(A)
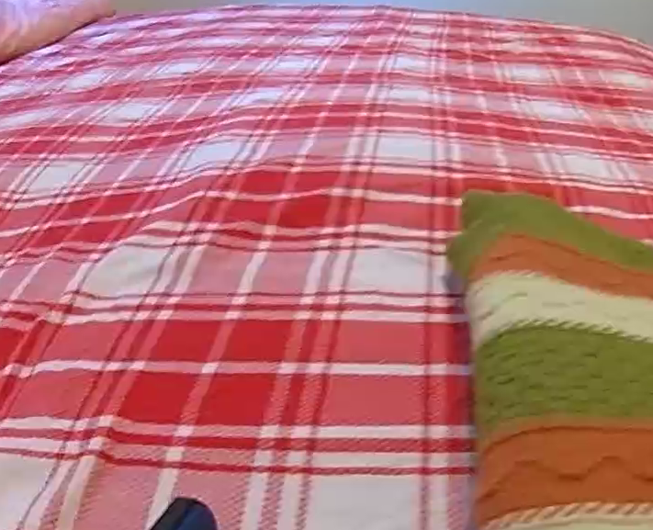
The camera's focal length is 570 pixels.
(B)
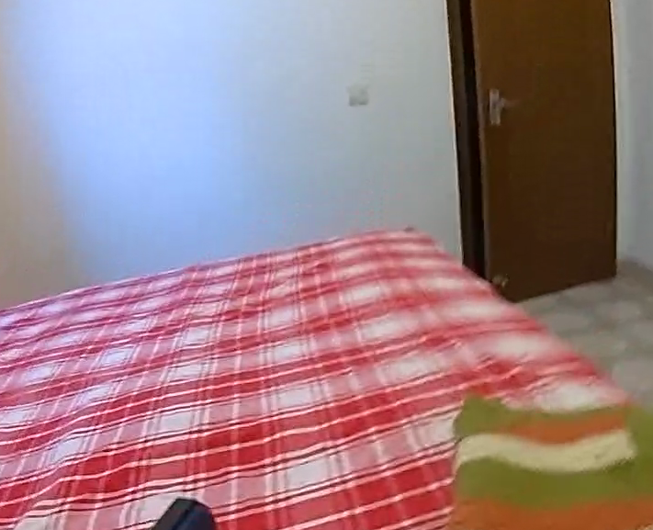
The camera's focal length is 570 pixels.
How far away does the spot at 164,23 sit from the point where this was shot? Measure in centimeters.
222.1
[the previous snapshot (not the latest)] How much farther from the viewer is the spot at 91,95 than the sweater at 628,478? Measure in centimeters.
53.2
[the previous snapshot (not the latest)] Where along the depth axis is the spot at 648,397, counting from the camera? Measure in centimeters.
18.5
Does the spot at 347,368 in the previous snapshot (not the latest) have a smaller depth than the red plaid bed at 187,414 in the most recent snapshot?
yep
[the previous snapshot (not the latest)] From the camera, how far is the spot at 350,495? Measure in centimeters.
20.7
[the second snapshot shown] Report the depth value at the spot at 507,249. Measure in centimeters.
252.2
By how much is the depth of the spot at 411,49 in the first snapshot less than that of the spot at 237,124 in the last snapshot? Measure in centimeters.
155.3
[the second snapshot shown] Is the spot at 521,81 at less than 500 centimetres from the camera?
yep
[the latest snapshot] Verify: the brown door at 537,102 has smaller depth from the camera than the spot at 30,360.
nope
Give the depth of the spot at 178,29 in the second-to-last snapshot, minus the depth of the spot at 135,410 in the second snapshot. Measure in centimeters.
31.8
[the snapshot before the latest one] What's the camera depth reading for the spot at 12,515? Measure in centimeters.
19.4
